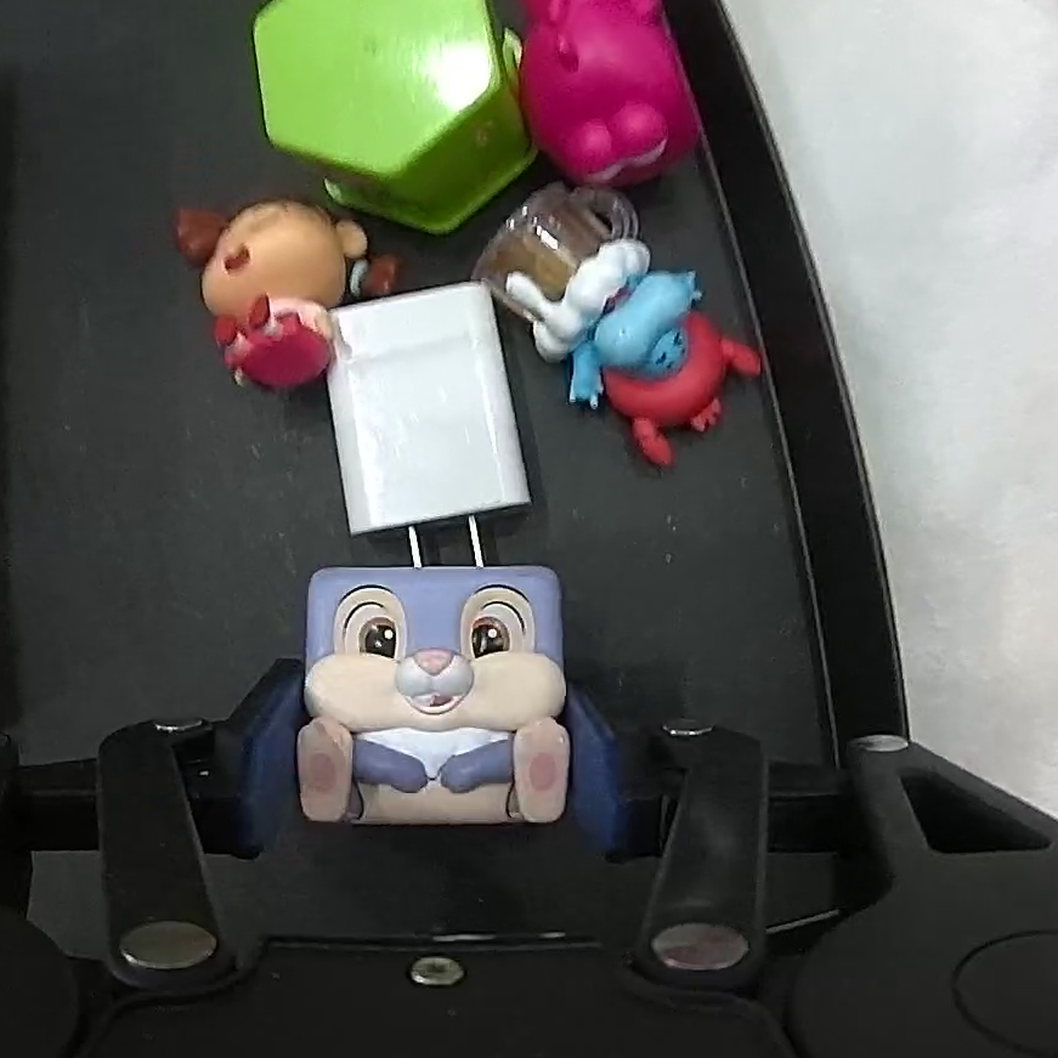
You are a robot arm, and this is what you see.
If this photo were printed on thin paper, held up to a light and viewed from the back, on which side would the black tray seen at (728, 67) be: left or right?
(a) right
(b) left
(b)
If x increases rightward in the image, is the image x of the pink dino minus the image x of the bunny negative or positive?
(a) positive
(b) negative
(a)
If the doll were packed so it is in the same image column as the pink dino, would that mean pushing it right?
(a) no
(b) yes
(b)
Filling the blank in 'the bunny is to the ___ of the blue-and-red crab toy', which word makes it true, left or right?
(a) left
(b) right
(a)
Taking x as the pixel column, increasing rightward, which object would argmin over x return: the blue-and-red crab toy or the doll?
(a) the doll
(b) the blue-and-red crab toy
(a)
